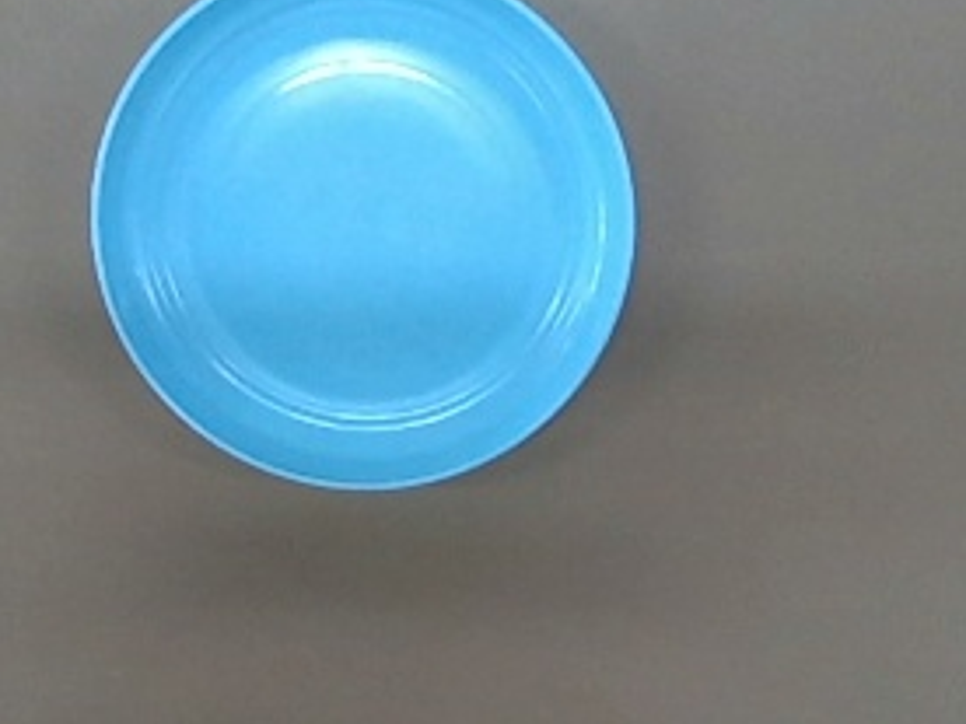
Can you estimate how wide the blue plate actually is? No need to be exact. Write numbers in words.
twenty centimetres
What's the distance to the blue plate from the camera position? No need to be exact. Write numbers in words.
fifty-one centimetres
